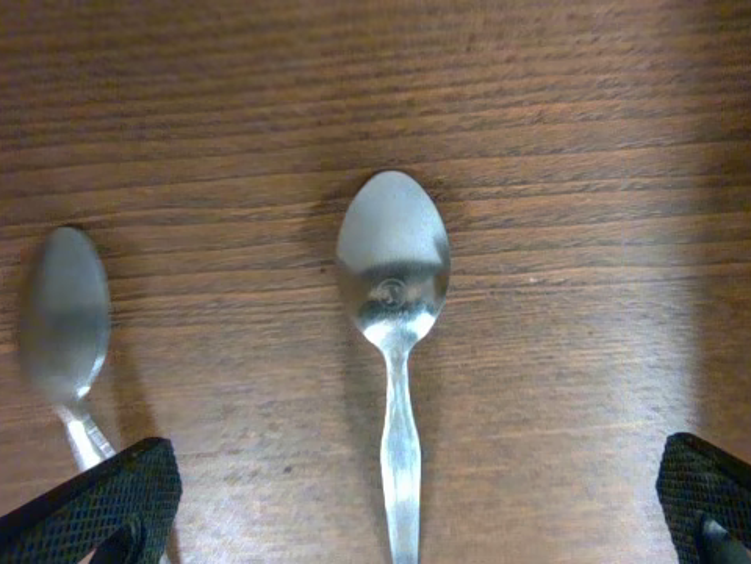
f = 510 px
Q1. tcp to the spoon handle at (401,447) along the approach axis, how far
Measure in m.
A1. 0.039 m

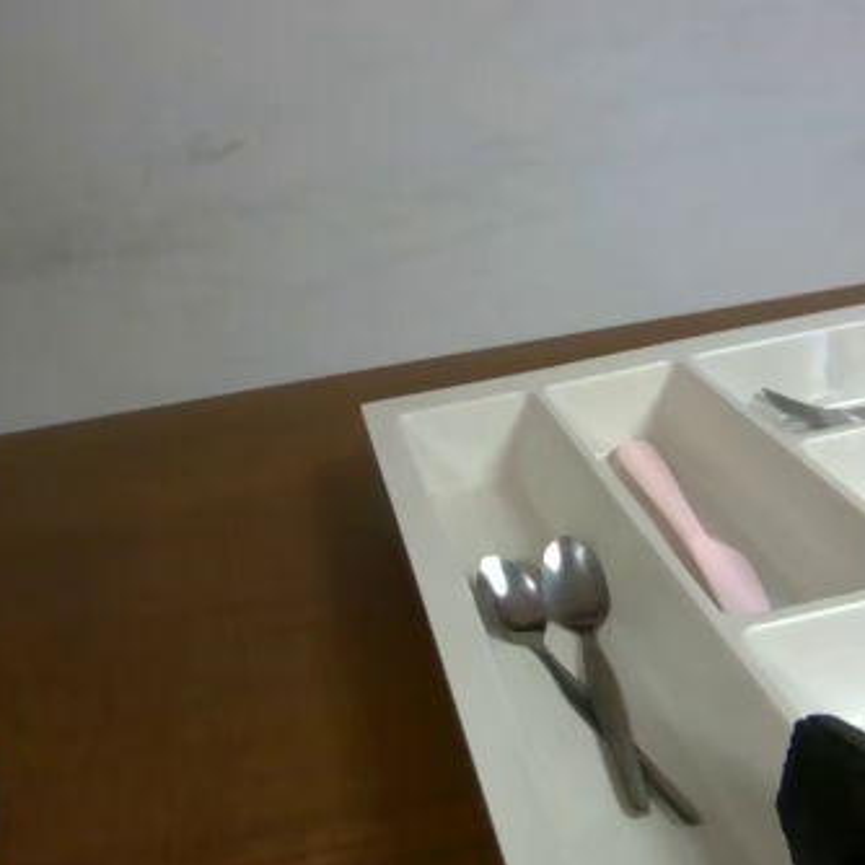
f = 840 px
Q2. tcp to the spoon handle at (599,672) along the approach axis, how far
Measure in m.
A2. 0.189 m

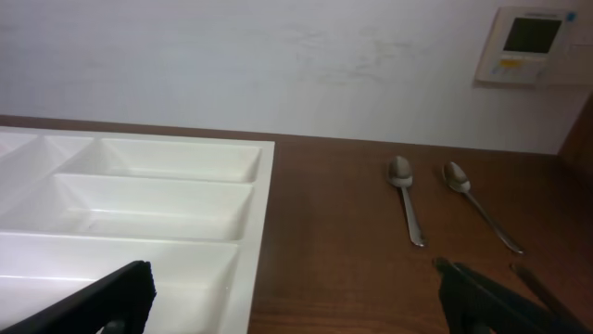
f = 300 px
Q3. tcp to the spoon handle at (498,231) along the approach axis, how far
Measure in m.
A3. 0.251 m

